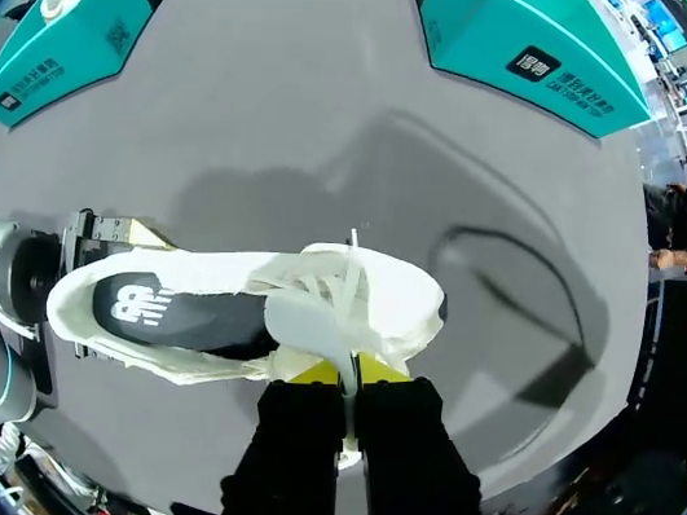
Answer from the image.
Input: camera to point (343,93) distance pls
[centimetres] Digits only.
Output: 24.0
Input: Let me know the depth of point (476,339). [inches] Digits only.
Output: 10.0
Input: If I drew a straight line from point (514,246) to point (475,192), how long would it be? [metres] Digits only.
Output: 0.077
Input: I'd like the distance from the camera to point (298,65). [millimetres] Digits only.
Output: 234
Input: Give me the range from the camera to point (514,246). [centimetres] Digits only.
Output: 26.2
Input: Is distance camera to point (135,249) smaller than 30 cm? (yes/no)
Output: Yes.
